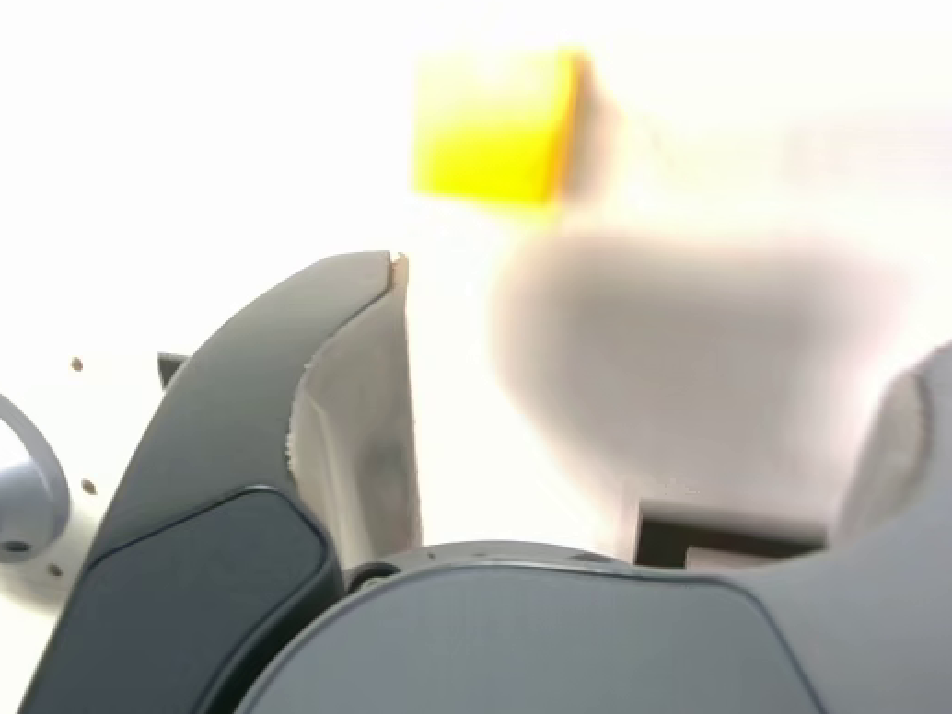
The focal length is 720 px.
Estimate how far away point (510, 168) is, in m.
0.179
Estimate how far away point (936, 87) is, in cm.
18.1
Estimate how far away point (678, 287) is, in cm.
22.1
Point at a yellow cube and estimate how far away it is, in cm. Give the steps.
Pixel: (494, 115)
Edge pixels: (417, 122), (572, 128)
Size in pixels = sqrt((572 - 417)^2 + (128 - 122)^2) = 155 px
True size ≈ 3.8 cm
Distance = focal length * true size / size in pixels = 720 * 3.8 / 155 = 17.7 cm
